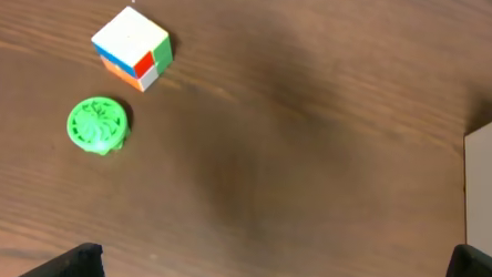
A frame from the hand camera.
**Question:** With y growing downward, would a filter keeping objects whose y is greater than the y of the colourful cube at (131, 42) keep the green round toy at (96, 124)? Format: JSON
**Answer:** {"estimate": "yes"}

**Question:** Would the green round toy at (96, 124) survive a crop that discards the left half of the image? Format: JSON
**Answer:** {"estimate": "no"}

